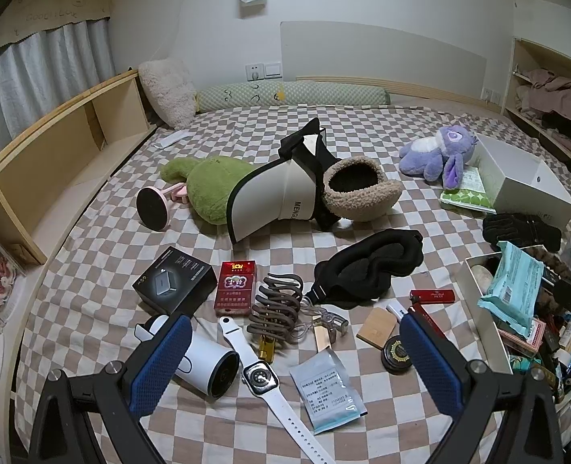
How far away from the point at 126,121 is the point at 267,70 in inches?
26.77

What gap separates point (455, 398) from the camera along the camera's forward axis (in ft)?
0.17

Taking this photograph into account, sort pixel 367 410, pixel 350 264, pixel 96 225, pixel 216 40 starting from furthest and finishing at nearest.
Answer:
pixel 216 40, pixel 96 225, pixel 350 264, pixel 367 410

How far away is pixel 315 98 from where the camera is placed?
0.97 meters

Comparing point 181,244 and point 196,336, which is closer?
point 196,336

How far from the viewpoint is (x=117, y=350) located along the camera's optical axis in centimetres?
28.0

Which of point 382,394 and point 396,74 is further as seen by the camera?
point 396,74

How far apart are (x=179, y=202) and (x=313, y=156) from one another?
0.34 meters

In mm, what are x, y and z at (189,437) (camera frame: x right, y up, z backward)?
(-119, -246, -205)

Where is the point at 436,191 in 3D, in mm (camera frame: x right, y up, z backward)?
(375, 106, -529)

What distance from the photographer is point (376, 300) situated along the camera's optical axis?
0.34m

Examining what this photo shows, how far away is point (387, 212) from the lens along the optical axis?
48.1 cm

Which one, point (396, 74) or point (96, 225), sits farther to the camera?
point (396, 74)

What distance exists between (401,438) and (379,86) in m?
1.33

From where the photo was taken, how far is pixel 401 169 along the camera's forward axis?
0.58 m

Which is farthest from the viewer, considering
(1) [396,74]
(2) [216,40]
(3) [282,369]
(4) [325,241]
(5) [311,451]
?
(1) [396,74]

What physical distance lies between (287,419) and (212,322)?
17.6 cm

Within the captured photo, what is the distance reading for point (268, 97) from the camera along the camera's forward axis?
0.98 metres

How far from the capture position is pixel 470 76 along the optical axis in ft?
2.94

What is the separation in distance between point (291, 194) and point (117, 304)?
0.36m

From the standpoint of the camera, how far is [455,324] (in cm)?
29.1

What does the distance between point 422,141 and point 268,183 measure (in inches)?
17.70

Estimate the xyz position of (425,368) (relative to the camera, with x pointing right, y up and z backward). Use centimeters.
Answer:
(5.6, -5.4, -7.7)
